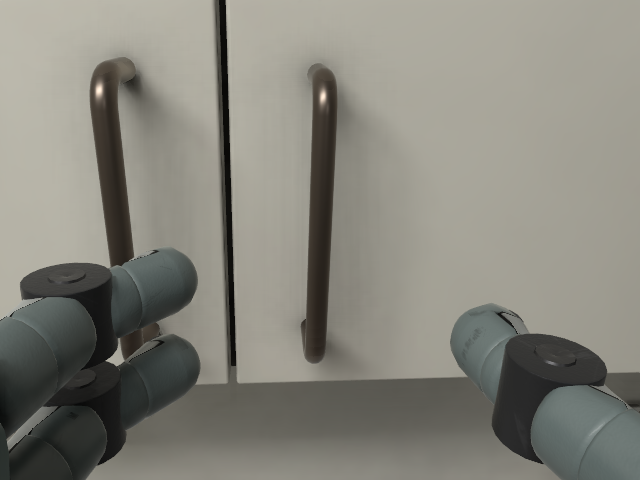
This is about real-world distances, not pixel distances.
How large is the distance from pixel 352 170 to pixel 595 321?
0.170m

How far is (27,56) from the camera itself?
0.220 metres

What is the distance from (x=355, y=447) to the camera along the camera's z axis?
0.755 metres

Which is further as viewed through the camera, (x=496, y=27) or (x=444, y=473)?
(x=444, y=473)

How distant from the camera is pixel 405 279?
0.277m

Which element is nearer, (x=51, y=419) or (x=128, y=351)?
(x=51, y=419)

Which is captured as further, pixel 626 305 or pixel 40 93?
pixel 626 305

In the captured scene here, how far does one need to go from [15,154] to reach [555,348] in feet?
0.764

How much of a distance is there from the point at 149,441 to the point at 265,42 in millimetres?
644

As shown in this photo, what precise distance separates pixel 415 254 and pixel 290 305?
7.1cm

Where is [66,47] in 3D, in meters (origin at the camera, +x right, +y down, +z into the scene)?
(-0.106, -0.081, 0.220)

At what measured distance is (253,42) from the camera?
0.740ft

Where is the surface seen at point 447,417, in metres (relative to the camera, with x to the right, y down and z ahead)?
(0.183, 0.254, 0.749)

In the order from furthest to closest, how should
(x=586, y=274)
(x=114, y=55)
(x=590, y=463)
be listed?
(x=586, y=274)
(x=114, y=55)
(x=590, y=463)

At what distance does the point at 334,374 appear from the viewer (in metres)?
0.297

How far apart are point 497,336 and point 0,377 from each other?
0.299ft

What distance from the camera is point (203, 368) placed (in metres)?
0.287

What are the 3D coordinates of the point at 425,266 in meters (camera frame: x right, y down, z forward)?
(0.056, 0.014, 0.276)

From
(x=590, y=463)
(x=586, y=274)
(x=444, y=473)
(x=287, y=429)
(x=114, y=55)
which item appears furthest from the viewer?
(x=444, y=473)

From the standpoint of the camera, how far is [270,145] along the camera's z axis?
243 mm

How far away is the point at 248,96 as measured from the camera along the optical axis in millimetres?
234

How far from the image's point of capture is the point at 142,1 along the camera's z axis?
21.6cm

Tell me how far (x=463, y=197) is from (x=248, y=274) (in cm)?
11.5
